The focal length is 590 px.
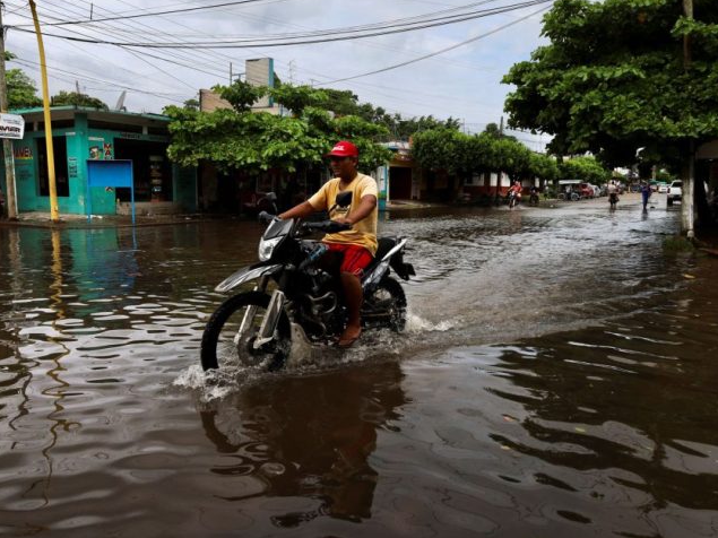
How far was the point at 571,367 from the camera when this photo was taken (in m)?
4.85

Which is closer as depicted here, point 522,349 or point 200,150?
point 522,349

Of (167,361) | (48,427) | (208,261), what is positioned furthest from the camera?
(208,261)

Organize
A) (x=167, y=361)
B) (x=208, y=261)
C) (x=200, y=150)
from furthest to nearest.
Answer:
(x=200, y=150), (x=208, y=261), (x=167, y=361)

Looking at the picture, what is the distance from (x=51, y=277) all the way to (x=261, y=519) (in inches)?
310

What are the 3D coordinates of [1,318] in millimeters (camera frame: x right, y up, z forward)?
(-3848, -529, 6320)

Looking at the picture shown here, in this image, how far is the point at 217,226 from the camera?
814 inches

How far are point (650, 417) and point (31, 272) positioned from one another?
917 cm

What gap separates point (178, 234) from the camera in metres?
17.3

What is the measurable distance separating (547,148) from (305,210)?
11470 millimetres

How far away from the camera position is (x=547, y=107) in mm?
13876

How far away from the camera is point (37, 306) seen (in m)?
6.92

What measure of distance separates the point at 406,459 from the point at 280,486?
0.70 metres

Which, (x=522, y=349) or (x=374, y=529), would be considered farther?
(x=522, y=349)

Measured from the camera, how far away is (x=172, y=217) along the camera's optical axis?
2408 centimetres

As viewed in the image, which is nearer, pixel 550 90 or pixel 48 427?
pixel 48 427

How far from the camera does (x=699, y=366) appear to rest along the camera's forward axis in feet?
16.1

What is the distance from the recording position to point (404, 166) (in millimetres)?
43880

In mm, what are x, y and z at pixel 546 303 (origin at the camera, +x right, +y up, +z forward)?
(2387, -437, 7609)

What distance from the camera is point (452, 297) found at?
800cm

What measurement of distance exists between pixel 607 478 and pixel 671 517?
0.37 m

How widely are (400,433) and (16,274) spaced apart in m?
8.18

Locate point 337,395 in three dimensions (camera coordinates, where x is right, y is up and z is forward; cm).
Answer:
(-15, -88, 414)
